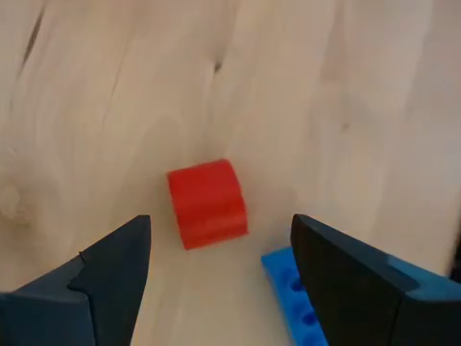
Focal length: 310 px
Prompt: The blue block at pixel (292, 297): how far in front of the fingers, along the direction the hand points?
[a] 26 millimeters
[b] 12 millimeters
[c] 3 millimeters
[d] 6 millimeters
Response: a

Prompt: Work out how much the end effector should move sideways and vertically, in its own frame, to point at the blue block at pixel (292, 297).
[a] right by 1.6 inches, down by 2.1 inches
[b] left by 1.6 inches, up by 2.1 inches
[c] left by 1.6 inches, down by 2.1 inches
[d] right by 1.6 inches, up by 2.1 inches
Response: a

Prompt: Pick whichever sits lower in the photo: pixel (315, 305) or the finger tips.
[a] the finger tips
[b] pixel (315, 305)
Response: b

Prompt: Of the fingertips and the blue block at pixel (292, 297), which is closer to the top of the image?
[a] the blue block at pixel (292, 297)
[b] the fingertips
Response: b

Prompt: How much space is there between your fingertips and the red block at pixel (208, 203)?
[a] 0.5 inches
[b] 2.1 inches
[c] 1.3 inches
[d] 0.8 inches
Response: c

